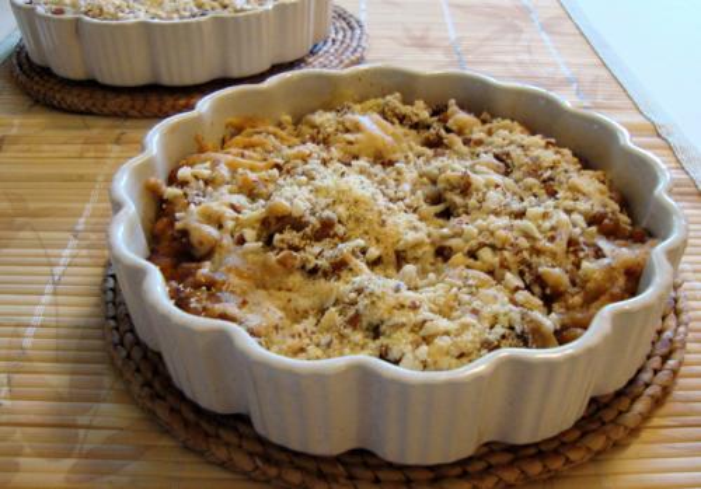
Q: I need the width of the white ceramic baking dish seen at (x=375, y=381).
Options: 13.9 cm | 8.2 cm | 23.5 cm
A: 23.5 cm
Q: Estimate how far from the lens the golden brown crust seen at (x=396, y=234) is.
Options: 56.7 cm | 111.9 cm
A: 56.7 cm
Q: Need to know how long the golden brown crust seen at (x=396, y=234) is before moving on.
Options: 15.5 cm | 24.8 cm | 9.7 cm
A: 24.8 cm
